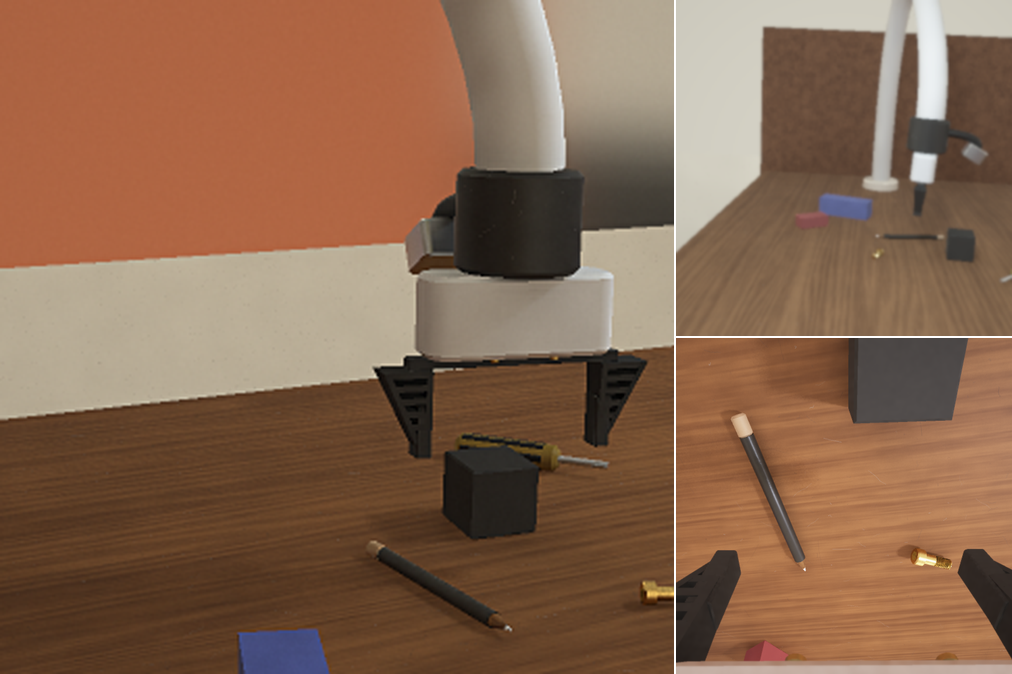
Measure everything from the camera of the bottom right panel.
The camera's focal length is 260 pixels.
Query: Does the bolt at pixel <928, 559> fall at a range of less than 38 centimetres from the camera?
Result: Yes.
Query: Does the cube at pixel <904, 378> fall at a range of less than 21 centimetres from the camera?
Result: Yes.
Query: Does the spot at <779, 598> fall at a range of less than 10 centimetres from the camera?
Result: No.
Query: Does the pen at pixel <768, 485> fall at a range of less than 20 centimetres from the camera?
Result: Yes.
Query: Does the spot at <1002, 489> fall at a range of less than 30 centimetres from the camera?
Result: Yes.
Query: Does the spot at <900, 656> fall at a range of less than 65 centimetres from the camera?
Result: Yes.
